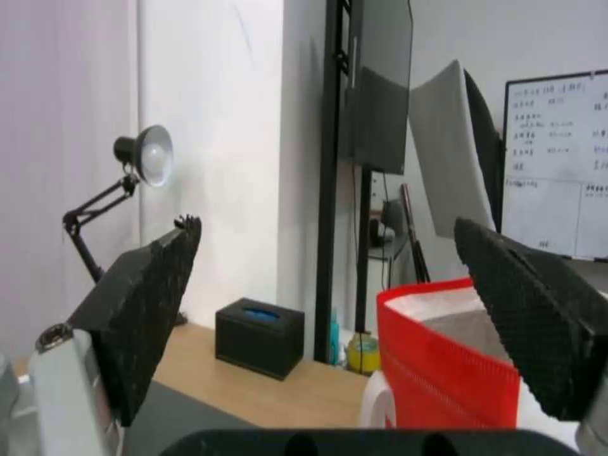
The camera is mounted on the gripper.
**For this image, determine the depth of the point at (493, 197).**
Approximately 1.593 metres.

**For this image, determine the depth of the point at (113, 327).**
Approximately 0.074 metres.

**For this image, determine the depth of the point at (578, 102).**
Approximately 2.176 metres.

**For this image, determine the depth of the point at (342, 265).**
Approximately 1.290 metres.

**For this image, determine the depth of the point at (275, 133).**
Approximately 0.830 metres.

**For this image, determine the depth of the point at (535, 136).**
Approximately 2.294 metres.

